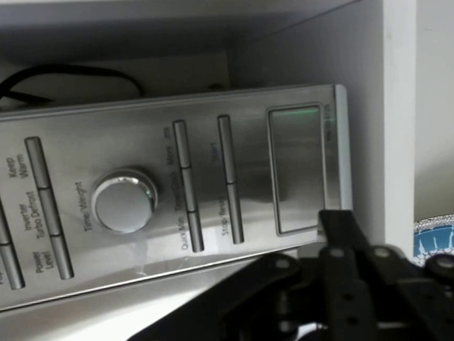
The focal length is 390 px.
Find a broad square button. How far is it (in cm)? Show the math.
Position in the image: (297, 169)
Opposite edges: (293, 108), (303, 229)
Apparent span = sqrt((303 - 293)**2 + (229 - 108)**2) = 121 px
True span ~ 6.6 cm
Distance = focal length * true span / apparent span = 390 * 6.6 / 121 = 21.3 cm
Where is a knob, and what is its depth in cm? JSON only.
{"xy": [124, 204], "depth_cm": 17.0}
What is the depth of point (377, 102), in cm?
20.4
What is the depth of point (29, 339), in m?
0.182
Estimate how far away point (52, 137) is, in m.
0.168
